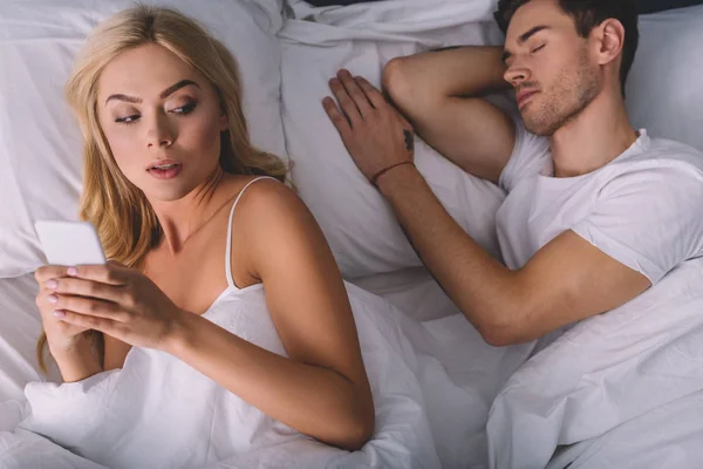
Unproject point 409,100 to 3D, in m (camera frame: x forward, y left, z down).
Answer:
(1.62, -0.13, -0.30)

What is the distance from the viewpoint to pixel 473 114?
5.34 feet

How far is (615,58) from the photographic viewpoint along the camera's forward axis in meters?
1.56

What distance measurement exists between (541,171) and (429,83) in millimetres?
322

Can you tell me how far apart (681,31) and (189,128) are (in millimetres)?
1226

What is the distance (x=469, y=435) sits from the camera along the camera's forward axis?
1379 millimetres

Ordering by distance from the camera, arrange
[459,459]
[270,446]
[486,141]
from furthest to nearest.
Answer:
1. [486,141]
2. [459,459]
3. [270,446]

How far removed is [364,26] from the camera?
168 cm

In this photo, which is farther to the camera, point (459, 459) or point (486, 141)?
point (486, 141)

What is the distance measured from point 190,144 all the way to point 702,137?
3.93 ft

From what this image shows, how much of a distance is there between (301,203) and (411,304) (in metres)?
0.57

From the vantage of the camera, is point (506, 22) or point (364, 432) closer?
point (364, 432)

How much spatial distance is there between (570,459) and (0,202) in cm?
119

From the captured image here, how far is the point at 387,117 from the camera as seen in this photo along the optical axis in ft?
5.27

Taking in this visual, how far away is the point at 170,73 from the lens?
46.9 inches

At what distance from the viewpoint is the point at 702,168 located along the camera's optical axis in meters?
1.39

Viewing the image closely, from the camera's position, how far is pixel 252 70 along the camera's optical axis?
1540mm

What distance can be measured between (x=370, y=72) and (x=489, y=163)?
0.34 metres

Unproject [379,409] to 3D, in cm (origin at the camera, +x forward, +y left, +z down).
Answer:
(125, -5, 30)

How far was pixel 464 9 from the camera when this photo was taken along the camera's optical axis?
1.70 m

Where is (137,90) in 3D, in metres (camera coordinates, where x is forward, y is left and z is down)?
(1.18, 0.35, -0.24)

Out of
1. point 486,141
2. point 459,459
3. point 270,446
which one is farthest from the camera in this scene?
point 486,141

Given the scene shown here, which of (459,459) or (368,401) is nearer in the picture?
(368,401)
